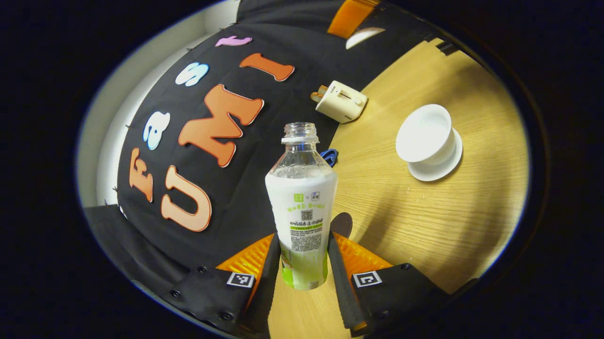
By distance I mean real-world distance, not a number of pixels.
What distance separates pixel (281, 123) from pixel (367, 227)? Round it. Tell me briefly. -> About 0.54 m, straight-line.
depth from camera for pixel (367, 227)
Round it. Tell me briefly. -> Depth: 0.19 m.
Let me know how far beyond pixel (402, 218) pixel (297, 82) sits along the viewing direction. Round it. Tell me briefly. -> Pixel (297, 82) is 0.47 m farther back.
How far away does pixel (247, 178) sit from the point where this was shot? Round it. Tell me briefly. -> About 0.56 m from the camera.
